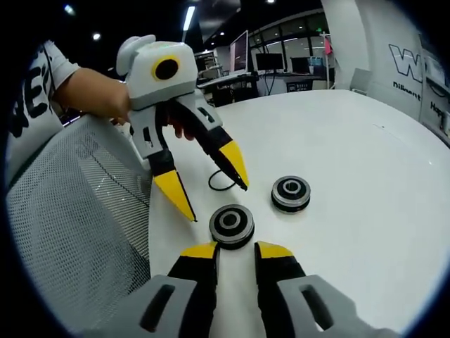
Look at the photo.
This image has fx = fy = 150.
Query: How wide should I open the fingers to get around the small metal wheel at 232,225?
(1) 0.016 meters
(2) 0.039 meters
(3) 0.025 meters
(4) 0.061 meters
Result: (2)
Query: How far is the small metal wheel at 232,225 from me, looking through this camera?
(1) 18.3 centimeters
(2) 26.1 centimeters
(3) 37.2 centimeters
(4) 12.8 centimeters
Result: (4)
